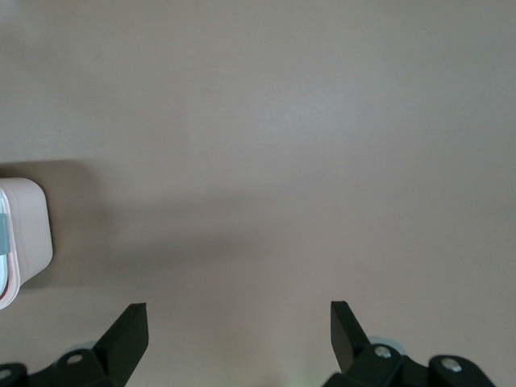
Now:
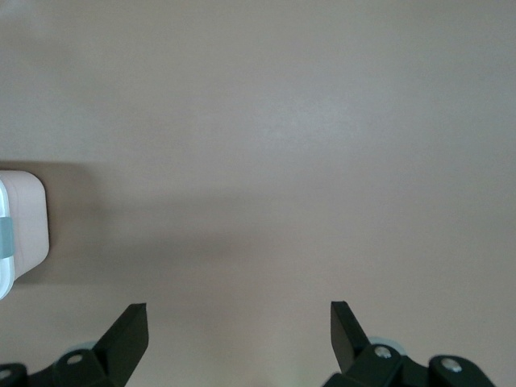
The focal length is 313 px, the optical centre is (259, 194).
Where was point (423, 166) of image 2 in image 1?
[419, 152]
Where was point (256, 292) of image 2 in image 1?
[259, 286]
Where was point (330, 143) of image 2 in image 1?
[325, 135]
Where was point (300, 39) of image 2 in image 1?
[290, 32]
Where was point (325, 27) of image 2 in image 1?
[314, 18]
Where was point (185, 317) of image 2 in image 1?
[190, 314]
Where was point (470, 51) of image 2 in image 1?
[461, 34]
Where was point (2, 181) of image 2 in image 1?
[3, 189]
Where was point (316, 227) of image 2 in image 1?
[315, 219]
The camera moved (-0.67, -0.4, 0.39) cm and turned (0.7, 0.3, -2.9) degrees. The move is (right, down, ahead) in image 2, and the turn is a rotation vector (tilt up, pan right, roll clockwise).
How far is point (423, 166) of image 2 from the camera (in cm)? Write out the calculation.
Match in image 1: (419, 152)
Lens distortion: small
Without the rotation = (419, 152) rotated by (-0.7, -0.3, 2.9) degrees = (419, 164)
Parallax in x = 419 - 423 = -4 px, too small to triangulate
Depth ≈ 62.3 cm
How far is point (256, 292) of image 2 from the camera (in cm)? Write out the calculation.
Match in image 1: (259, 286)
Lens distortion: small
Without the rotation = (259, 286) rotated by (-0.7, -0.3, 2.9) degrees = (253, 290)
Parallax in x = 253 - 256 = -3 px, too small to triangulate
Depth ≈ 65.9 cm
